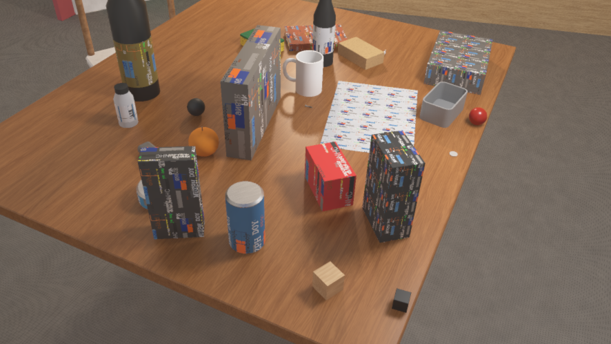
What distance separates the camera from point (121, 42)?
126.9 centimetres

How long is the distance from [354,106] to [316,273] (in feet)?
1.902

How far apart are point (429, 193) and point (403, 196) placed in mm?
193

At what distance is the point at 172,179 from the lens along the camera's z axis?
3.039 ft

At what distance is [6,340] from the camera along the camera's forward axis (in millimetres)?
1793

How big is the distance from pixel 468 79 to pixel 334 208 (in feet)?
1.923

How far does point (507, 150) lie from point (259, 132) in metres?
1.799

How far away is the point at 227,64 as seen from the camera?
1.525 meters

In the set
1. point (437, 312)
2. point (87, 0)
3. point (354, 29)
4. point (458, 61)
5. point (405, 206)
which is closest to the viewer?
point (405, 206)

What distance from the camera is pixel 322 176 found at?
41.00 inches

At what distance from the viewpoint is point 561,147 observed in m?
2.697

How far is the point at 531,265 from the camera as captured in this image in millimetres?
2101

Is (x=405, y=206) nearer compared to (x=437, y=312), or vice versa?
(x=405, y=206)

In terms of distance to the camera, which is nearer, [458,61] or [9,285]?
[458,61]

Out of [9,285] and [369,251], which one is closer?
[369,251]

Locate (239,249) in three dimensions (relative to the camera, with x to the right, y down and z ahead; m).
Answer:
(-0.117, 0.137, 0.980)

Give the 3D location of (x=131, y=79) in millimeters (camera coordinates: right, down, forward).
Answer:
(-420, -224, 1327)

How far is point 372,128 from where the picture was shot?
51.34 inches

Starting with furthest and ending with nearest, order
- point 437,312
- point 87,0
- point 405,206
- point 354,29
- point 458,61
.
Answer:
point 87,0 > point 437,312 > point 354,29 > point 458,61 > point 405,206

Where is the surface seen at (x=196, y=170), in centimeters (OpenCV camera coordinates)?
(-18.7, -0.2, 94.4)

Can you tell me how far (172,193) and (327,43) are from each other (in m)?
0.722

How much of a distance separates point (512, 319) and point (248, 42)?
53.29 inches

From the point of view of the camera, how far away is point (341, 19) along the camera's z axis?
1773mm
